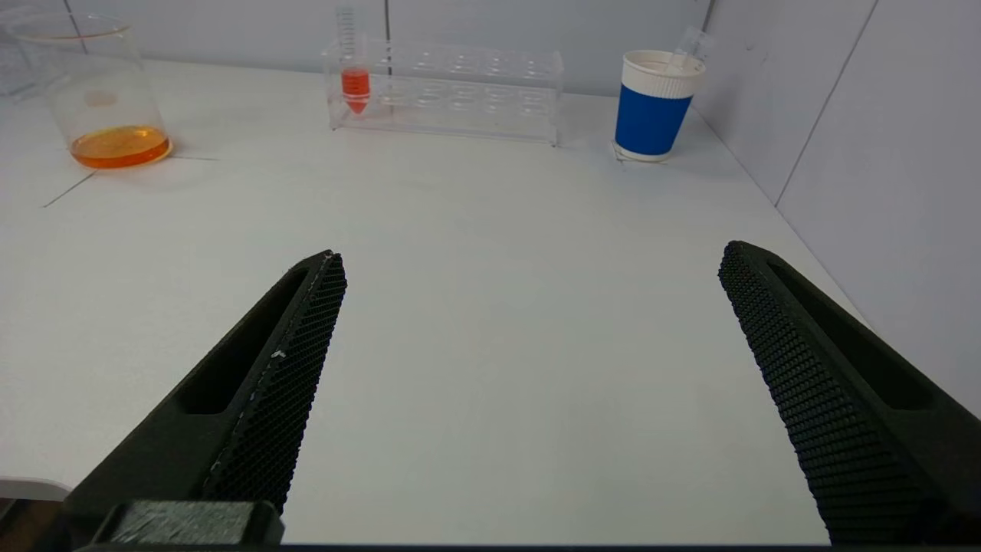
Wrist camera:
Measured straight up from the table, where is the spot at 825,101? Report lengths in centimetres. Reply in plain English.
The spot at 825,101 is 9.6 cm above the table.
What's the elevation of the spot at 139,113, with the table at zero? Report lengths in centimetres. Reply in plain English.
The spot at 139,113 is 4.1 cm above the table.
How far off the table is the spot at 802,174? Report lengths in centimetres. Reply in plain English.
Relative to the table, the height of the spot at 802,174 is 3.9 cm.
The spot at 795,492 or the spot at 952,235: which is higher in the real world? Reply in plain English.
The one that's higher is the spot at 952,235.
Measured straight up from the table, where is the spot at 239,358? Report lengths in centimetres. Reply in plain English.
The spot at 239,358 is 14.2 cm above the table.
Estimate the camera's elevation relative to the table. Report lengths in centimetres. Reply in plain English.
The camera is 21.3 cm above the table.
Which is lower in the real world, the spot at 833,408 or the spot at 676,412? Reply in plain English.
Of the spot at 833,408 and the spot at 676,412, the spot at 676,412 is lower.
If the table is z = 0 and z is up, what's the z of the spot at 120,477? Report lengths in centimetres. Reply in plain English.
Measured up from the table, the spot at 120,477 is at 14.8 cm.
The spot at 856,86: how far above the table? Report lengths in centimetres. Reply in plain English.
Relative to the table, the height of the spot at 856,86 is 11.6 cm.
